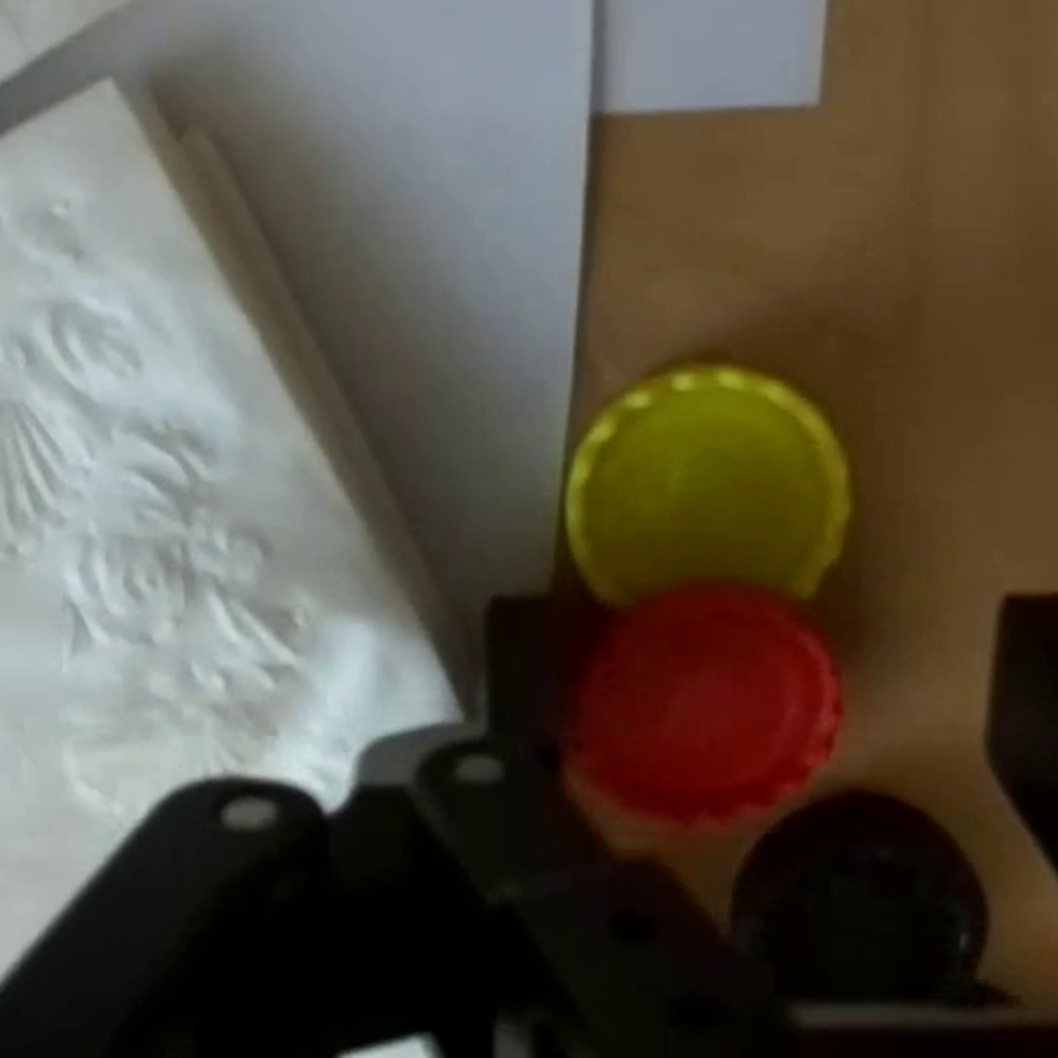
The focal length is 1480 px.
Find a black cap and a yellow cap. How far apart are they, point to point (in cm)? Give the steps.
Black cap: at (860, 899), depth ≈ 17.8 cm
Yellow cap: at (709, 478), depth ≈ 16.2 cm
Offset in the image plane ≈ 5.4 cm
Depth offset = 17.8 - 16.2 = 1.6 cm
Total distance = √(offset in the image plane² + depth offset²) = √(5.4² + 1.6²) = 5.6 cm
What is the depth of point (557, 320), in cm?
15.9
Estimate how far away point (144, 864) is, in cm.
11.0
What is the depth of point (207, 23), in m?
0.148
